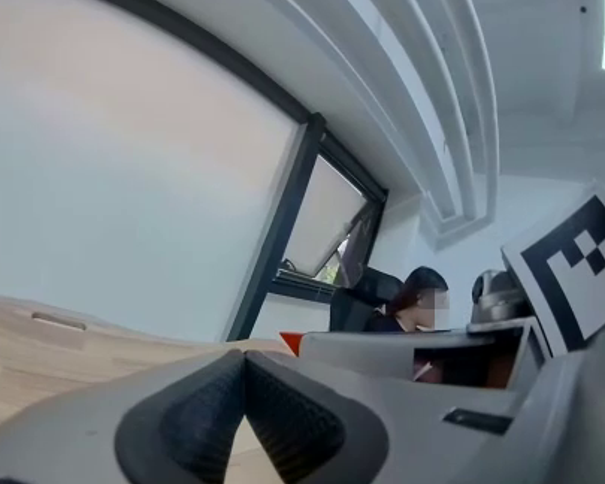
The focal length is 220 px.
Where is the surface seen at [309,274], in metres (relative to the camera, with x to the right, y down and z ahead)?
(0.061, 0.248, 1.772)

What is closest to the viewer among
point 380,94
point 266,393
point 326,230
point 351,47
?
point 266,393

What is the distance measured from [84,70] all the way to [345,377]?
0.997 m

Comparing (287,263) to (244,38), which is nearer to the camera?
(244,38)

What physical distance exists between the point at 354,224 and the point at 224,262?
46.21 inches

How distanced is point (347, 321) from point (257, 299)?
415mm

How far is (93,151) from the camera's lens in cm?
49.2

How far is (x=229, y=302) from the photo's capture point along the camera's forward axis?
39.65 inches

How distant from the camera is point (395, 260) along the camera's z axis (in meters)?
1.606

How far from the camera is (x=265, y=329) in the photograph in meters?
1.141

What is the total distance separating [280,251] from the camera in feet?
3.459

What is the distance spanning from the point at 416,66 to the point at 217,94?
2.886ft

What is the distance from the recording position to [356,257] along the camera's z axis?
1761mm

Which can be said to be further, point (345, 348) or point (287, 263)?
point (287, 263)

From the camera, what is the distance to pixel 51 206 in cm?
42.1

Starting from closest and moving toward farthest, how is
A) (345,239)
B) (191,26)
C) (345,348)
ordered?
1. (345,348)
2. (191,26)
3. (345,239)

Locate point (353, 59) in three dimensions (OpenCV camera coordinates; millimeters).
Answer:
(284, -836, 901)

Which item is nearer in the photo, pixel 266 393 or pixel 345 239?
pixel 266 393

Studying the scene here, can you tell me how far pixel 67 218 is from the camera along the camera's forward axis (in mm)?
468

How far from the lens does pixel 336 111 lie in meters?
1.039

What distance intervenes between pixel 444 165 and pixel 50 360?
211.1cm

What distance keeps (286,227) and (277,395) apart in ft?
3.257

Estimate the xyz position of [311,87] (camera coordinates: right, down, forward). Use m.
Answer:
(0.072, -0.686, 0.908)
